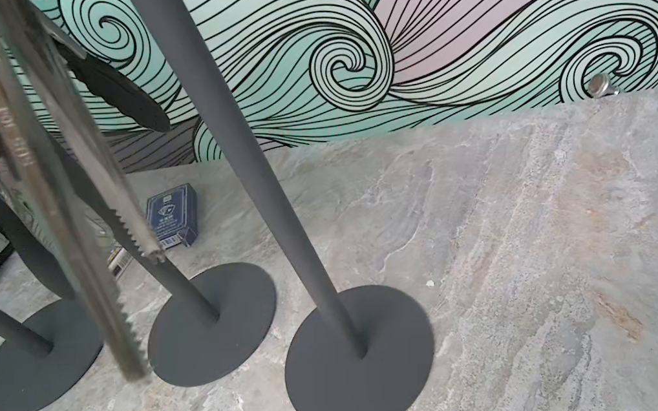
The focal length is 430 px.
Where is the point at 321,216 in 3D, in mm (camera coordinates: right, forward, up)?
(-5, 543, -14)

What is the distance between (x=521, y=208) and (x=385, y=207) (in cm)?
15.7

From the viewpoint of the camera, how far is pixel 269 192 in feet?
0.894

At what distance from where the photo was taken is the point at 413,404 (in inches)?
13.68

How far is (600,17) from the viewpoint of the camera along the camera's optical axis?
0.491 m

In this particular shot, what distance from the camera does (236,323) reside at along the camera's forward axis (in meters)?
0.465

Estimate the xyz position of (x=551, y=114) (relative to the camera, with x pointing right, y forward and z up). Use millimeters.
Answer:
(294, 549, 111)

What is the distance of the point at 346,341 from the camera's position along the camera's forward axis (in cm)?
37.2

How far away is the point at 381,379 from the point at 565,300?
0.182 metres

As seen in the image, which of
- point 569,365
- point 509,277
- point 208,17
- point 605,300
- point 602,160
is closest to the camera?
point 569,365

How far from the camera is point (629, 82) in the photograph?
52.6cm

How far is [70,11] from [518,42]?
0.569 m

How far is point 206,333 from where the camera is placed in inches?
18.40

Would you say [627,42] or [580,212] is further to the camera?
[627,42]

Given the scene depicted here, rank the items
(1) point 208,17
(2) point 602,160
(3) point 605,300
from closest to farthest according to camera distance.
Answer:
(3) point 605,300
(2) point 602,160
(1) point 208,17

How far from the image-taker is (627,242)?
38.7cm

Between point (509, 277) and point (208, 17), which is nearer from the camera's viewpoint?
point (509, 277)

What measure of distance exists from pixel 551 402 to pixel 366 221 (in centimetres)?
27.3

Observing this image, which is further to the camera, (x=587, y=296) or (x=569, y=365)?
(x=587, y=296)

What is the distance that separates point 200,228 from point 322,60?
10.24 inches

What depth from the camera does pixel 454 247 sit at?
0.450 meters

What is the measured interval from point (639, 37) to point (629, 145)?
12.6 cm

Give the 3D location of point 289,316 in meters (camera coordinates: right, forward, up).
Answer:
(-0.037, 0.453, -0.108)
